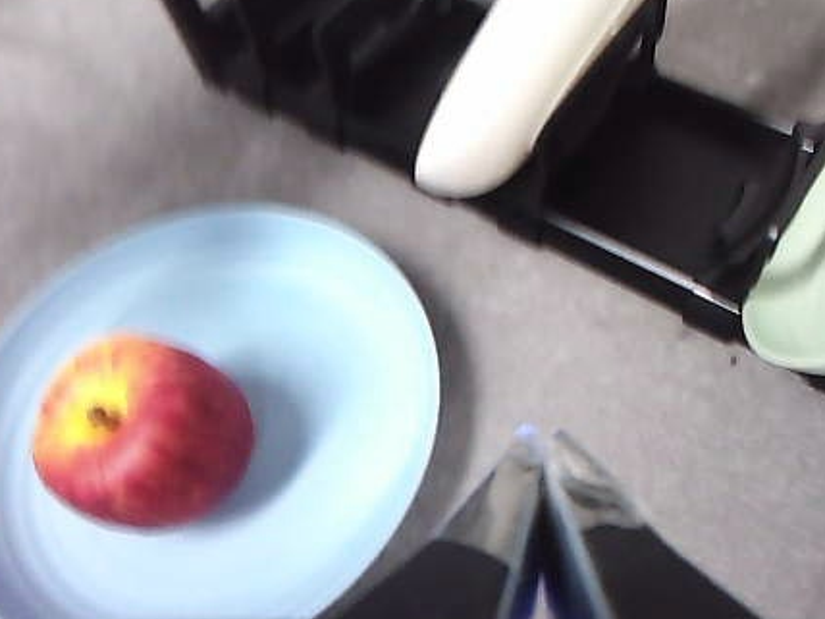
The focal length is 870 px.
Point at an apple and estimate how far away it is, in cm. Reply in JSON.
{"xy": [145, 430], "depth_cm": 30.4}
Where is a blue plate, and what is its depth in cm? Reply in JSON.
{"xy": [286, 299], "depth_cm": 40.1}
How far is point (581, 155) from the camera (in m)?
0.42
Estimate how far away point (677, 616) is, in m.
0.08
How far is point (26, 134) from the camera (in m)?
0.47
